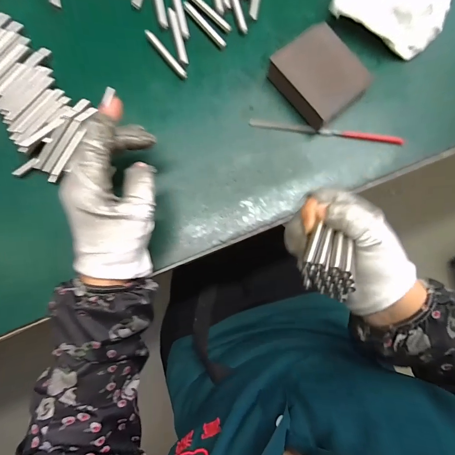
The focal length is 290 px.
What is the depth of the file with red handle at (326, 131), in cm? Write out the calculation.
Edges: (248, 122), (404, 141)
Actual size ≈ 16.2 cm
Apparent size = √((404 − 248)² + (141 − 122)²) = 157 px
Depth = focal length × actual size ÷ apparent size = 290 × 16.2 ÷ 157 = 29.9 cm
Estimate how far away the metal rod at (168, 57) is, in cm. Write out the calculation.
Edges: (144, 31), (186, 79)
Actual size ≈ 6.5 cm
Apparent size = √((186 − 144)² + (79 − 31)²) = 64 px
Depth = focal length × actual size ÷ apparent size = 290 × 6.5 ÷ 64 = 29.5 cm
